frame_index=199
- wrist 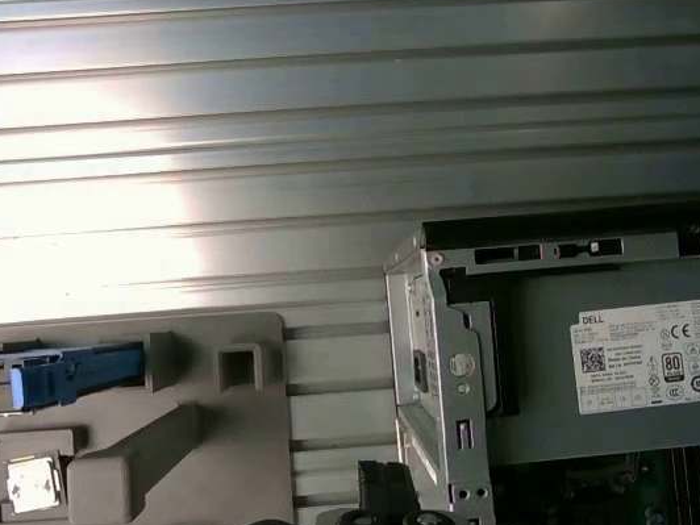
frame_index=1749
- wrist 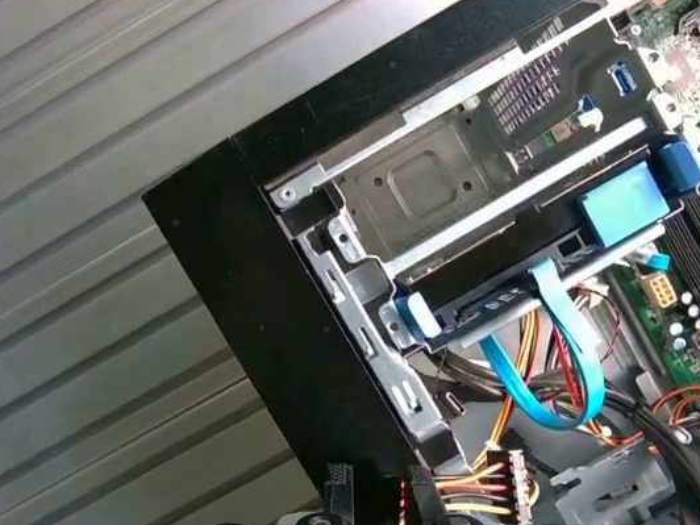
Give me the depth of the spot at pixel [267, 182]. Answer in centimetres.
17.0 cm

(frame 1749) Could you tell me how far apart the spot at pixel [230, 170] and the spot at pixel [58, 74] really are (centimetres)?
25.8 cm

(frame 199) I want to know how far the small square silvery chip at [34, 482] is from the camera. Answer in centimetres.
34.0 cm

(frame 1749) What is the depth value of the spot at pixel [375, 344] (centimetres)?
17.4 cm

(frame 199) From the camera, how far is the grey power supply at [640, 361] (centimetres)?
21.6 cm

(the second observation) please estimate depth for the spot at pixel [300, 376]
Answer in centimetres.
16.9 cm

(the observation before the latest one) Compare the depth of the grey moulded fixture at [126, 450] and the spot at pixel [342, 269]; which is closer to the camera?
The grey moulded fixture at [126, 450]

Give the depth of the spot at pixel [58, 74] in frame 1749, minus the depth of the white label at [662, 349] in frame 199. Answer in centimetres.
13.3 cm

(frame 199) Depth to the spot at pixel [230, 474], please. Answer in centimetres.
35.7 cm

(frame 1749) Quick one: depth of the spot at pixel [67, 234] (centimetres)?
35.0 cm

